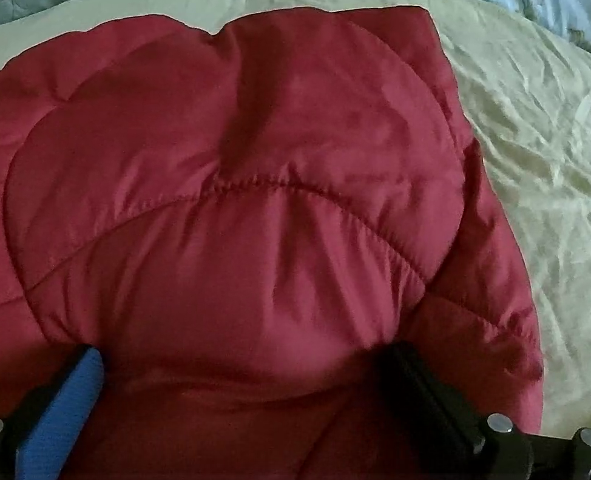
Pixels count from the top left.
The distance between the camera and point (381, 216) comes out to 0.110 metres.
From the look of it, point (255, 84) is 0.124 metres from the camera.
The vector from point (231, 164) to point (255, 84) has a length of 0.036 metres.
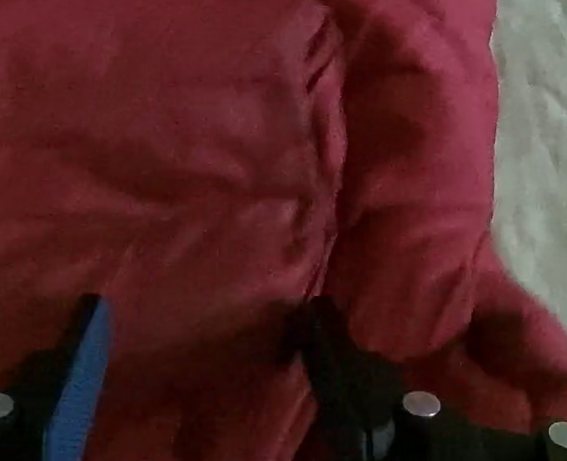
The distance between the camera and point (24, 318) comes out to 0.128 metres.
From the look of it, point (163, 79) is 0.134 metres from the camera.
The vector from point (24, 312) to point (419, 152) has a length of 0.118 metres.
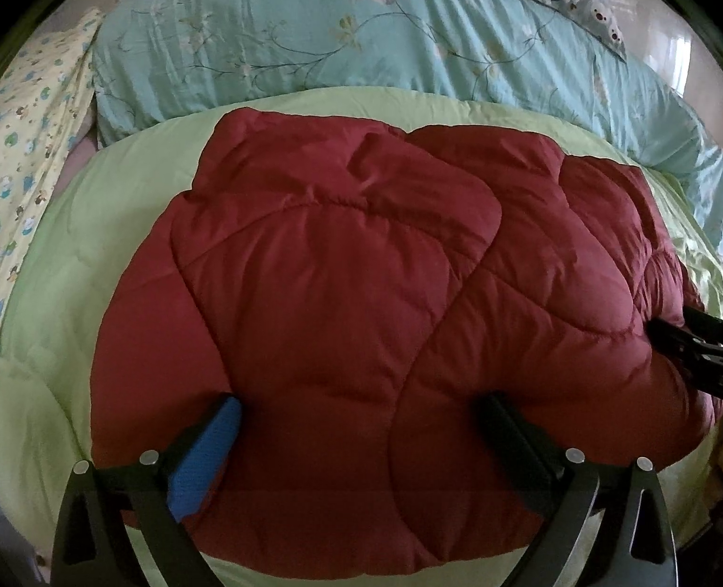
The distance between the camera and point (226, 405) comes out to 0.094 metres.
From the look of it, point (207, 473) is 0.071 metres from the camera.
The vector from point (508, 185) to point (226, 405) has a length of 0.195 metres.
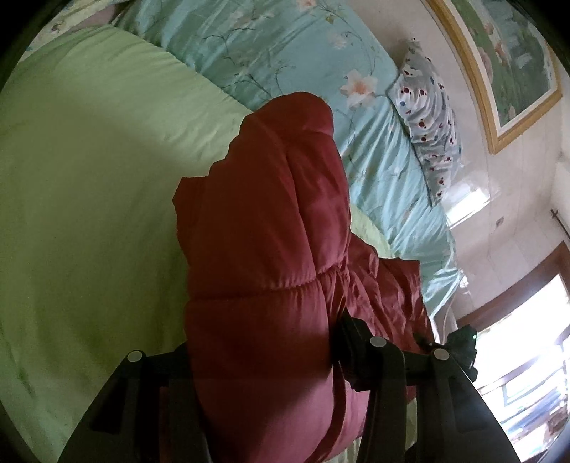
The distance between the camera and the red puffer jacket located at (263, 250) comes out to 0.073 metres.
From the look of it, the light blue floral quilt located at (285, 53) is 0.326 metres from the camera.
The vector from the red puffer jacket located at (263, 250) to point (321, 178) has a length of 0.046 metres.
